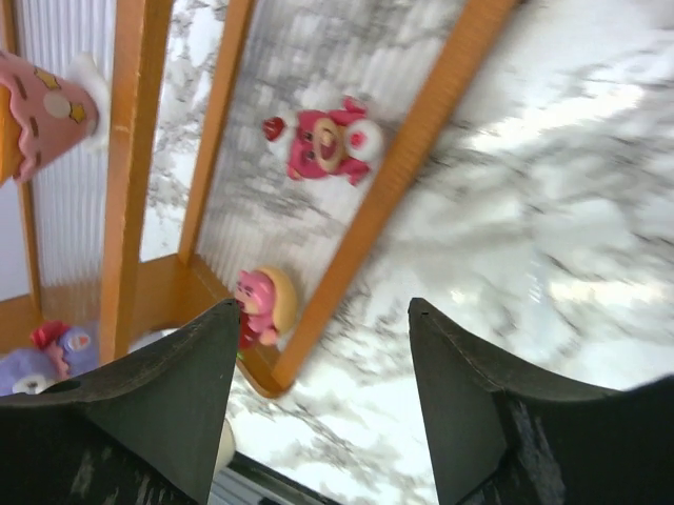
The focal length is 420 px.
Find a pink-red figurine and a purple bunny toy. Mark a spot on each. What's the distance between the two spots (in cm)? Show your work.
Pink-red figurine: pixel (319, 144), depth: about 21.5 cm
Purple bunny toy: pixel (66, 352), depth: about 25.0 cm
Difference in the image plane: about 19.5 cm
Depth difference = 25.0 - 21.5 = 3.5 cm
Distance = sqrt(difference in the image plane^2 + depth difference^2) = sqrt(19.5^2 + 3.5^2) = 19.8 cm
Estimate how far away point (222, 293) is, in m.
0.427
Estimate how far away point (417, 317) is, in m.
0.132
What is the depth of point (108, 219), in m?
0.180
